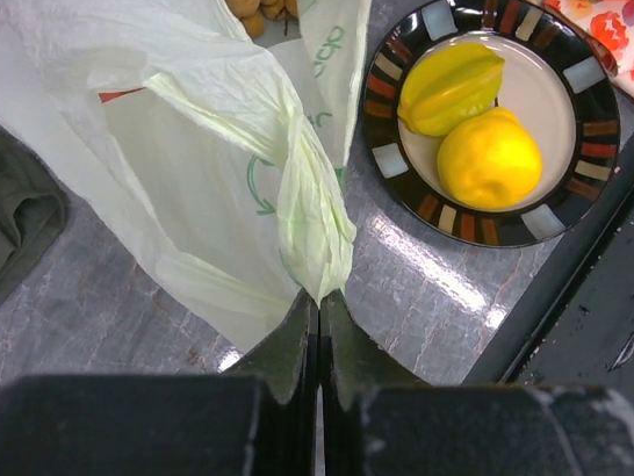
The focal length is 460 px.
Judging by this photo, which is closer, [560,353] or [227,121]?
[227,121]

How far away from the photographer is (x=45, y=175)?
0.362m

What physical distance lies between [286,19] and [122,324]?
289 millimetres

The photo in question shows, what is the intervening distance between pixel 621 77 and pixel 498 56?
13.4cm

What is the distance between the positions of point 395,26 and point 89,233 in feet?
0.990

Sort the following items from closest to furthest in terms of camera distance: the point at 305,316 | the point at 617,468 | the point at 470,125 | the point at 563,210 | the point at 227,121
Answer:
the point at 617,468 → the point at 305,316 → the point at 227,121 → the point at 470,125 → the point at 563,210

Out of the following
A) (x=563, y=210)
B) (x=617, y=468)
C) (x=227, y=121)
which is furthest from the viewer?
(x=563, y=210)

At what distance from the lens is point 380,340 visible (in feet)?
1.208

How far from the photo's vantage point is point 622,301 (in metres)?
0.385

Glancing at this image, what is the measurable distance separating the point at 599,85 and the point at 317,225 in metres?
0.377

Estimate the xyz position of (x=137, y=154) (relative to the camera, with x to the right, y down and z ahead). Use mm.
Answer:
(-75, -35, 192)

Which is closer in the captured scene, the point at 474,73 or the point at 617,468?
the point at 617,468

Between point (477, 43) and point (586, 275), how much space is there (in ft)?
0.719

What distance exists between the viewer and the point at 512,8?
390mm

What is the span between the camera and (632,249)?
15.51 inches

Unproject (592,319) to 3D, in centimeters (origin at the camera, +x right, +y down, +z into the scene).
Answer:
(23.6, 7.0, 38.2)

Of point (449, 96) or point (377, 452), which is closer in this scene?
point (377, 452)

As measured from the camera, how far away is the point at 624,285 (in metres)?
0.388

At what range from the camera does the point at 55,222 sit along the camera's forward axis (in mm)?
358

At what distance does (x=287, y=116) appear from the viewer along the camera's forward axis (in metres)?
0.140

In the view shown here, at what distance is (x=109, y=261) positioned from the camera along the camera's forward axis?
0.360 metres

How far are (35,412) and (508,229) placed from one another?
377 mm

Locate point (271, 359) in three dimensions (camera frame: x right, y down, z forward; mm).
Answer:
(-9, 24, 89)
